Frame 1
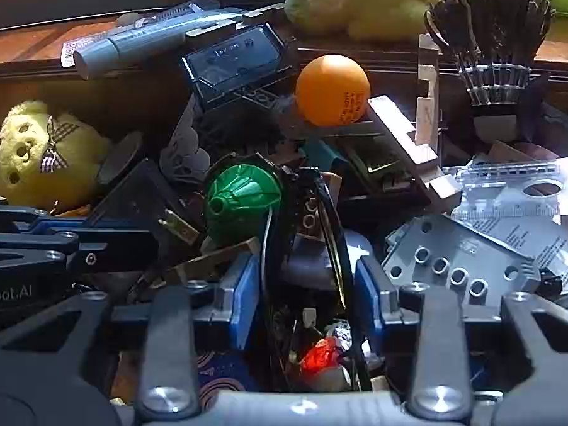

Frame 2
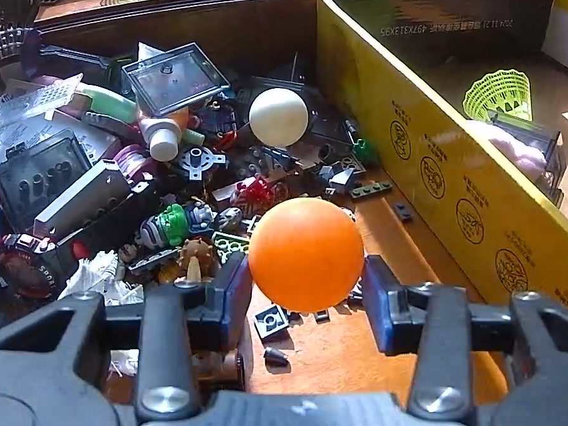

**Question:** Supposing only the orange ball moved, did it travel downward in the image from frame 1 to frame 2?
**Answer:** Yes

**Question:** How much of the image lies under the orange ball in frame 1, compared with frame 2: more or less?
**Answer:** More

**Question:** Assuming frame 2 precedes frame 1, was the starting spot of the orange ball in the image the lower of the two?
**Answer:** Yes

